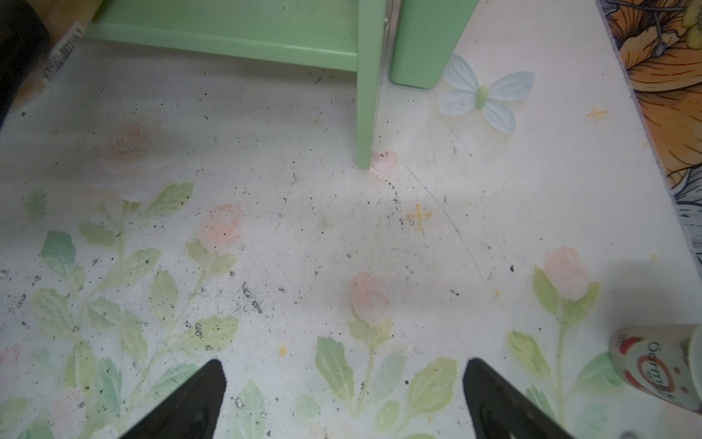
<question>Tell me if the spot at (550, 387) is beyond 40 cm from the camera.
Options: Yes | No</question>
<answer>No</answer>
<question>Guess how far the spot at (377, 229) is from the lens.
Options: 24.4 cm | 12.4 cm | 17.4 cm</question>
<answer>24.4 cm</answer>
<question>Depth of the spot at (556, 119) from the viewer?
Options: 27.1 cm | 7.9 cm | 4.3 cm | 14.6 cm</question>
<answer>27.1 cm</answer>
